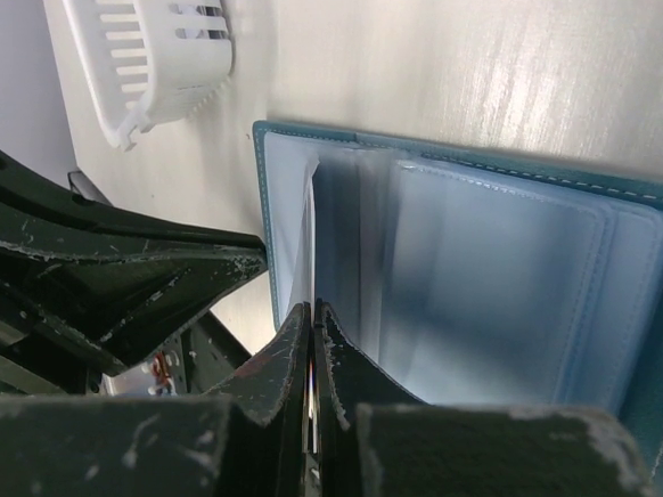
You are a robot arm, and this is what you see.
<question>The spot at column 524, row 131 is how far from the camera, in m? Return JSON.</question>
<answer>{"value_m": 0.104}</answer>
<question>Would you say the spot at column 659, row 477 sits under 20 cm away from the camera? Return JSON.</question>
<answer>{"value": true}</answer>
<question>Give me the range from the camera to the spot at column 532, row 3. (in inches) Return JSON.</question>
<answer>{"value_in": 3.8}</answer>
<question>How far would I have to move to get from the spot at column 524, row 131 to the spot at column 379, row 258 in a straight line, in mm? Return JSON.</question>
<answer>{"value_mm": 59}</answer>
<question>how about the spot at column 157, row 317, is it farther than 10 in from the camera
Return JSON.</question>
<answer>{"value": false}</answer>
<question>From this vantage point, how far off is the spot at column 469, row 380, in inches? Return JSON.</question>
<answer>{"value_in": 5.0}</answer>
